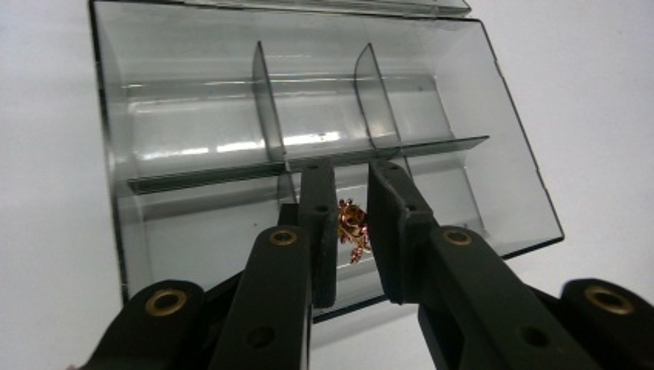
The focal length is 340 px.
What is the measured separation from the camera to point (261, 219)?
156 millimetres

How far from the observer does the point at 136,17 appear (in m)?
0.12

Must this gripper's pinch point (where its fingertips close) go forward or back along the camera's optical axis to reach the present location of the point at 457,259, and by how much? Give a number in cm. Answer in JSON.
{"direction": "back", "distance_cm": 4.7}

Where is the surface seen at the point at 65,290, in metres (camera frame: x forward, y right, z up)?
(0.125, -0.099, -0.040)

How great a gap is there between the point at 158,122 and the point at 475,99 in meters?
0.17

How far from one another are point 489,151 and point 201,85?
157 mm

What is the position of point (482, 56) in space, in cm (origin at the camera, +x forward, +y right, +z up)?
(18.0, 8.4, 7.0)

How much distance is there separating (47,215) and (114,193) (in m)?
0.06

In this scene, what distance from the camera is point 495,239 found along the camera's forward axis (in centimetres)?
19.2

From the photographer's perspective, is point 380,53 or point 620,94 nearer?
point 380,53

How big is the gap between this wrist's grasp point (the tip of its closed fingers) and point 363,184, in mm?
66

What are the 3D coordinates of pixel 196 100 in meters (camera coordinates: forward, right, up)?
(0.160, -0.063, 0.040)

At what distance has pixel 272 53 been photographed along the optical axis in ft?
0.54

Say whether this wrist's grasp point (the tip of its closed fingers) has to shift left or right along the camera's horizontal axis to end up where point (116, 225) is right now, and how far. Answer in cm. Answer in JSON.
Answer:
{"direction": "left", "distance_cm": 7.1}

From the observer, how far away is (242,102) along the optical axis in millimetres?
168

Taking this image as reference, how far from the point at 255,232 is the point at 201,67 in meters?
0.08

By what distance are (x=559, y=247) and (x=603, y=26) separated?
9.44 inches

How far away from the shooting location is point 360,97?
0.19 m

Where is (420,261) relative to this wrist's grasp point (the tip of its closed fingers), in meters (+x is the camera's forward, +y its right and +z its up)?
(-0.035, 0.012, -0.010)

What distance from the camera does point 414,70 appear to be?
0.21 m

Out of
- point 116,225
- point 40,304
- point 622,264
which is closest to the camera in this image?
point 116,225

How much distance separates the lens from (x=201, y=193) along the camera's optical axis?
0.15 m

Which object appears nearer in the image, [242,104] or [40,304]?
[40,304]

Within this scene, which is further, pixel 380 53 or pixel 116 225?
pixel 380 53

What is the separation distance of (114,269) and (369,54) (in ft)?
0.50

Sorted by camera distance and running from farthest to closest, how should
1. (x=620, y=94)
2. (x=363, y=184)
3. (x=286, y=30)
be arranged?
(x=620, y=94), (x=363, y=184), (x=286, y=30)

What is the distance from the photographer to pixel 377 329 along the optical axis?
0.16m
